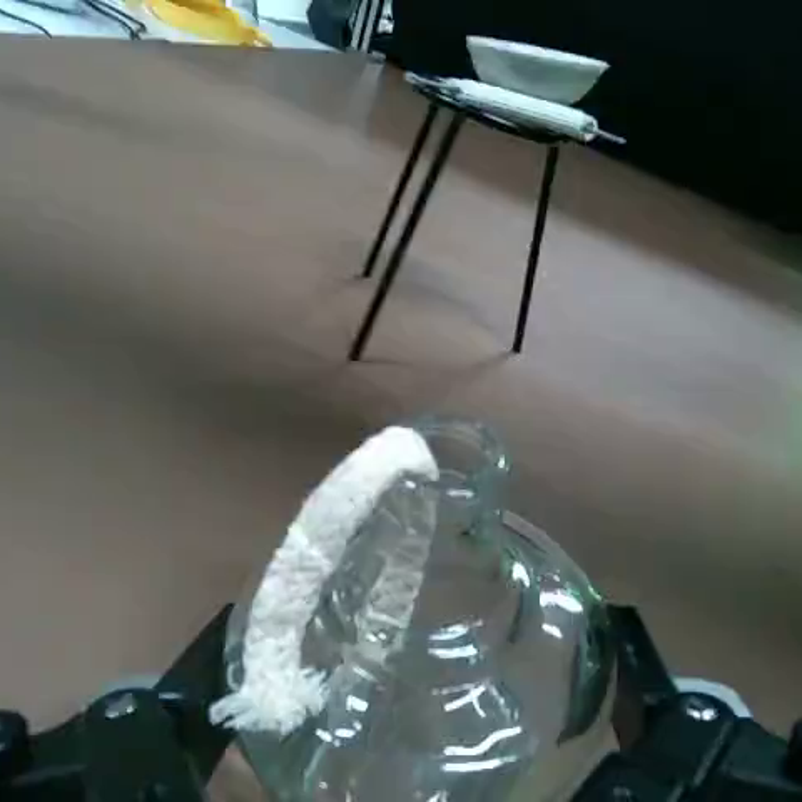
How far does the hand need to go straight ahead to be even with the white clay triangle @ (518, 109), in centimetres? Roughly is fine.
Roughly 15 cm ahead of the tips.
In the gripper's frame of reference, is the white clay triangle @ (518, 109) up or down from the jaws' axis, and how much, in centimetres? Roughly is fine.
Roughly 17 cm up.
please estimate depth for the alcohol lamp @ (435, 627)
Measure in centimetres. Roughly is fine.
That's 12 cm.
So is the white clay triangle @ (518, 109) left of the fingers, or right of them?
Right, judging by the image.
